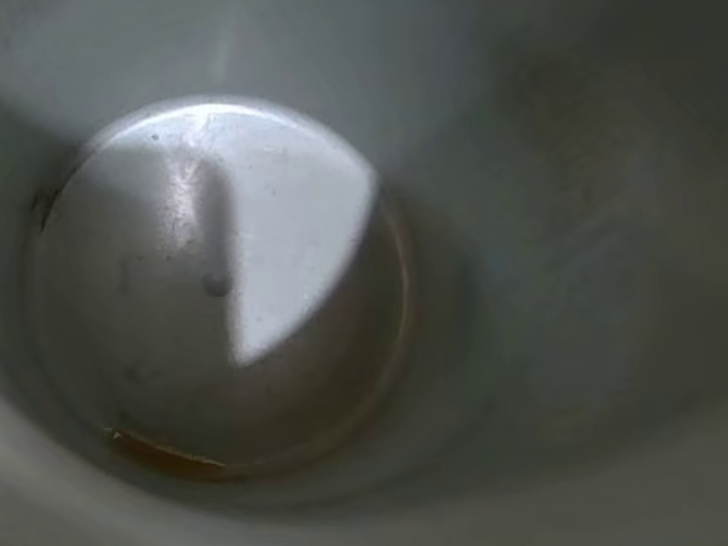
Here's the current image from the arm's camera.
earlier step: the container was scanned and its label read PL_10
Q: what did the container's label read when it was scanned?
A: PL_10
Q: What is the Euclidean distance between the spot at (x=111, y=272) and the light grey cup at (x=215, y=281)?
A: roughly 17 mm
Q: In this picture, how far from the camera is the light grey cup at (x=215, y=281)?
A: roughly 151 mm
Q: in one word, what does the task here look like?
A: inspection
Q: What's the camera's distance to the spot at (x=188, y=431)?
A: roughly 151 mm
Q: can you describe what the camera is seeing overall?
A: it's a dim, blurry close-up that looks like the inside of a rounded grey container. there's a smooth round surface on the left with a bright patch of light across part of it, and a thin brownish-orange mark along its lower edge. the right side is mostly dark and out of focus.
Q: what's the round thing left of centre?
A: a smooth grey disc, looks like a container's bottom
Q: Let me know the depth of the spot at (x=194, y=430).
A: roughly 151 mm
